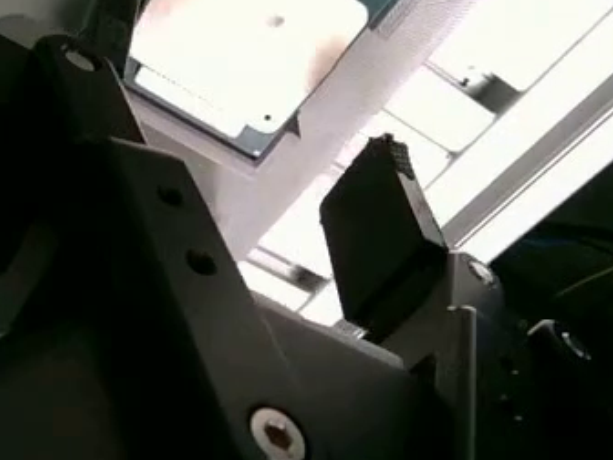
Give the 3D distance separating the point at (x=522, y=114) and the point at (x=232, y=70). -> About 84 mm.
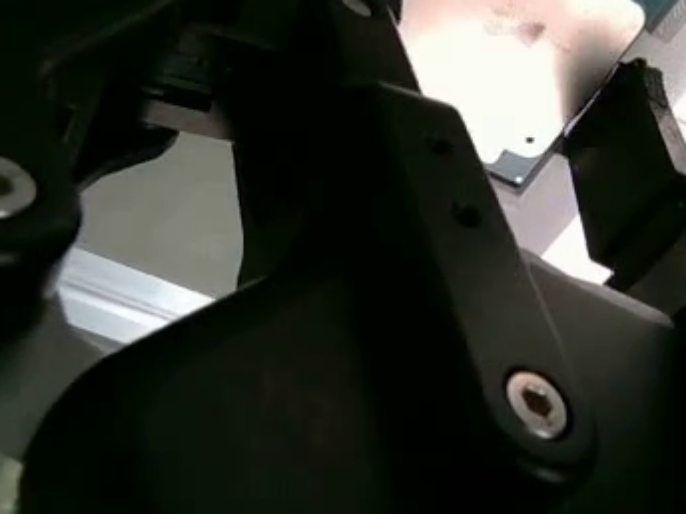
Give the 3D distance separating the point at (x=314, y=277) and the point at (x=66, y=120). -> About 30 mm.
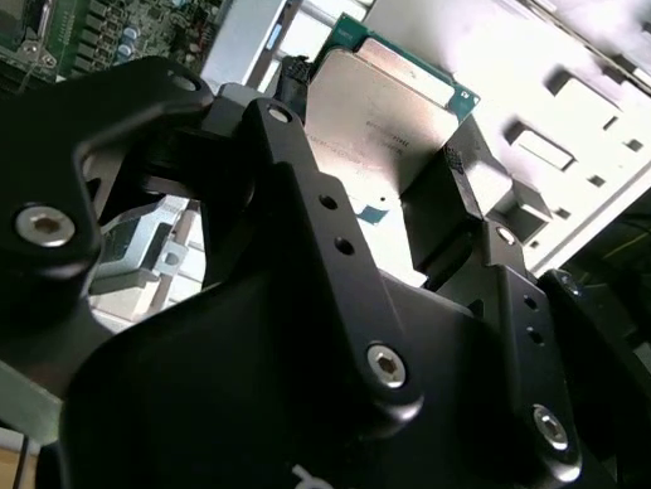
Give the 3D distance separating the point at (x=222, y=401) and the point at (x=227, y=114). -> About 72 mm.
